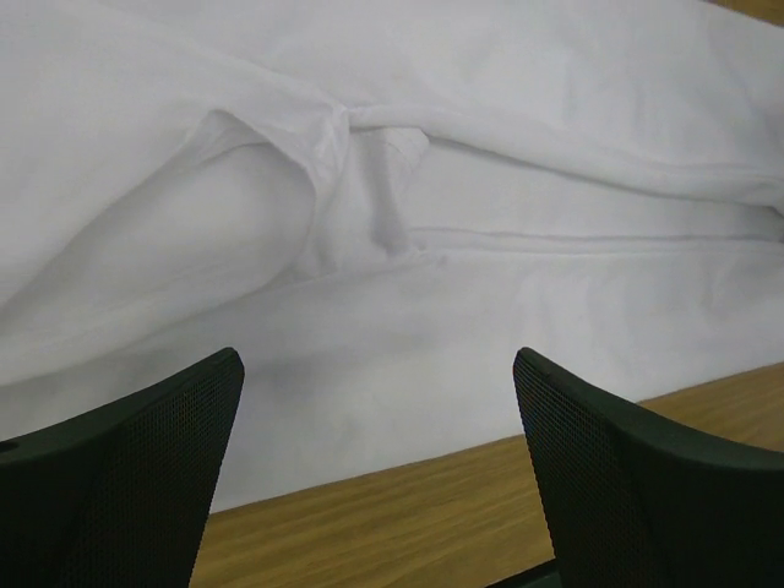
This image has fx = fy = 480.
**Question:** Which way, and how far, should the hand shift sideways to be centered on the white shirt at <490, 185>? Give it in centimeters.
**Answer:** 5.3 cm right

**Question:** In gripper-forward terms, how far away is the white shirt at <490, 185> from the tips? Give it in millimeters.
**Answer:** roughly 111 mm

